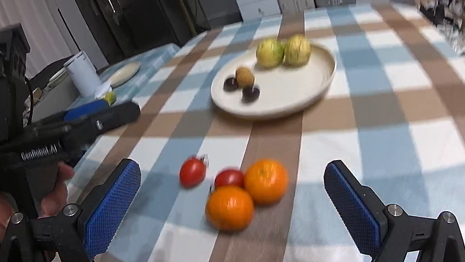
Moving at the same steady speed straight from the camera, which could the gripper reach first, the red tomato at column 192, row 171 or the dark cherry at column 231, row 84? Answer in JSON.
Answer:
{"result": "the red tomato"}
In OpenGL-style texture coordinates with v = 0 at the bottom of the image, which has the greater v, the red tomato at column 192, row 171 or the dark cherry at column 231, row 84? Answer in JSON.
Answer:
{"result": "the dark cherry"}
